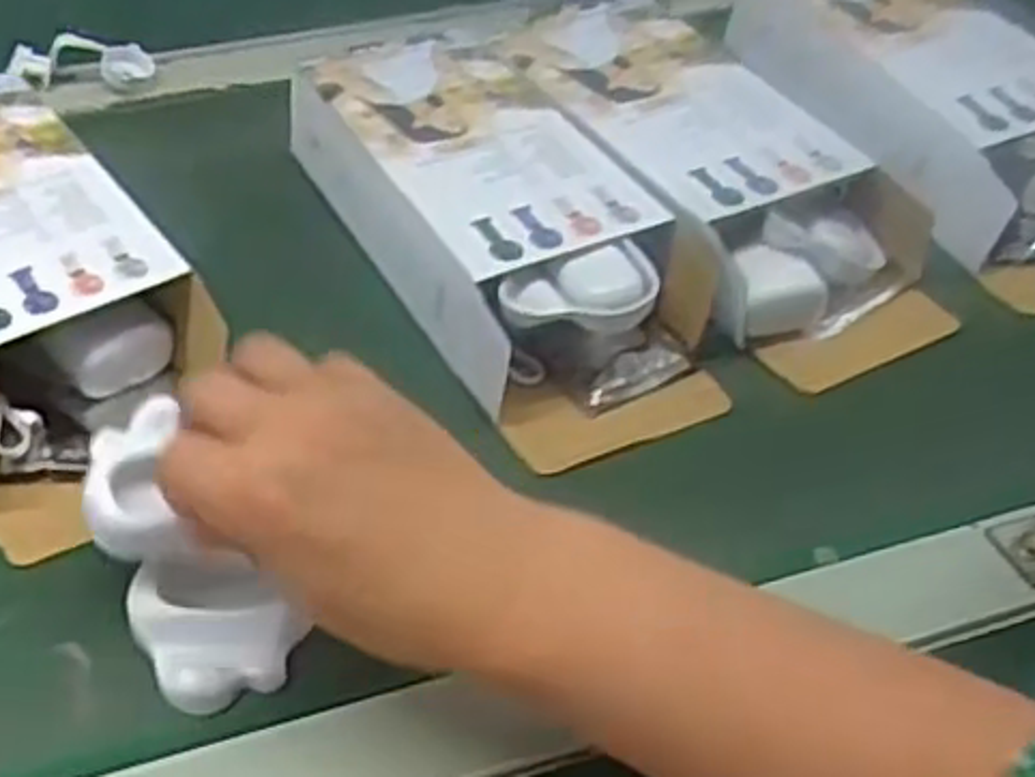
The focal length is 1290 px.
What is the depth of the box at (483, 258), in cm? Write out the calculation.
Endpoints: (385, 44), (672, 433)
Physical size ~ 20.7 cm
Size in the image = sqrt((672 - 385)**2 + (433 - 44)**2) = 483 px
Distance = focal length * physical size / size in the image = 1290 * 20.7 / 483 = 55.3 cm
